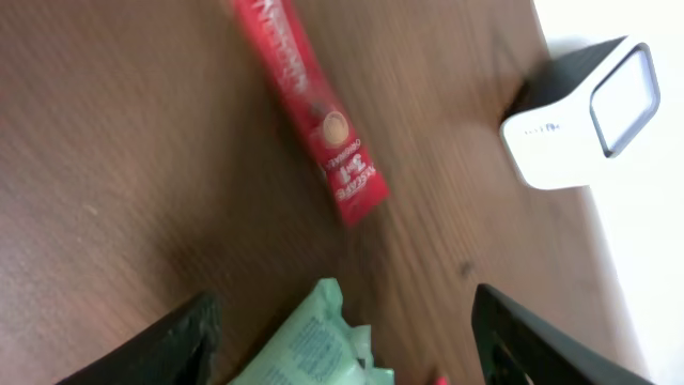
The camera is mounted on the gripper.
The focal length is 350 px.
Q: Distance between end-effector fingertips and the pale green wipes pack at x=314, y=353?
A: That's about 3 inches.
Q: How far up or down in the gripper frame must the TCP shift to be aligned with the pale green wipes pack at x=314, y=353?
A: Shift 2 inches down.
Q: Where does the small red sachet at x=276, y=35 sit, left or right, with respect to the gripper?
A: I'm going with left.
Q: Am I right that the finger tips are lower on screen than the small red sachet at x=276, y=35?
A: Yes.
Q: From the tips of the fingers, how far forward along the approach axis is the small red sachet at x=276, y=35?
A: Around 4 inches forward.
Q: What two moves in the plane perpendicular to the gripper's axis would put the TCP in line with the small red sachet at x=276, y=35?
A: Move 1 inch left and 3 inches up.
